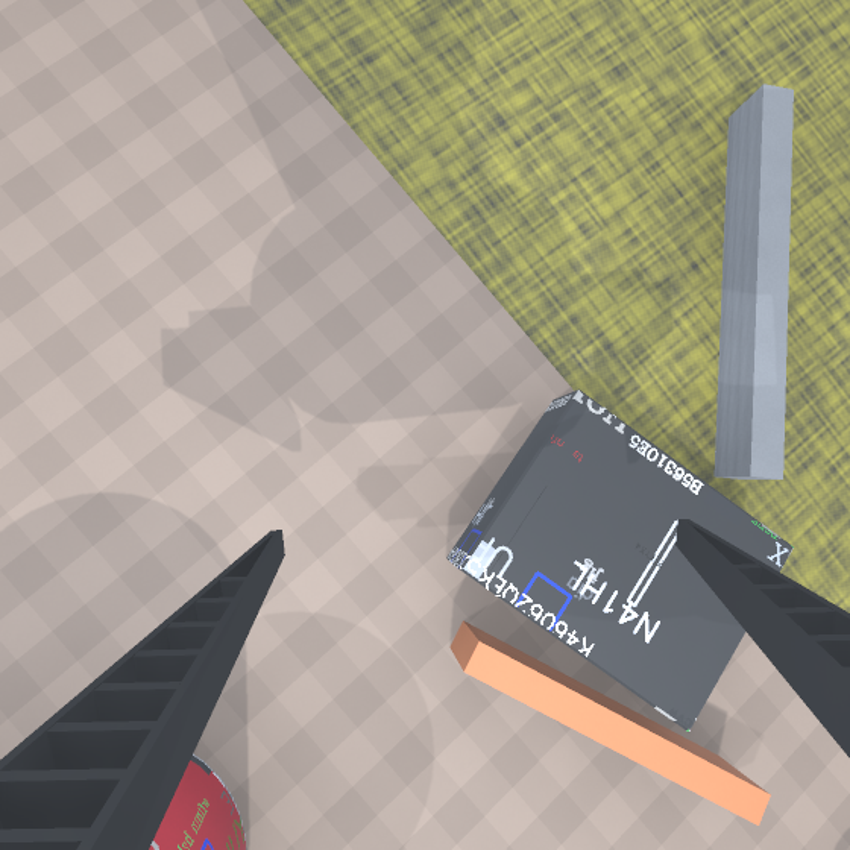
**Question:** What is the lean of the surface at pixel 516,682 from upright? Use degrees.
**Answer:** 90

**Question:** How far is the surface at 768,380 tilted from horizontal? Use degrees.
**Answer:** 0

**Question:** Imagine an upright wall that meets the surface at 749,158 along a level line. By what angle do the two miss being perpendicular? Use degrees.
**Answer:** 90

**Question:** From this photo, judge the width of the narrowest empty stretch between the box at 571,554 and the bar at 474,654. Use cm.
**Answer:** 0.5

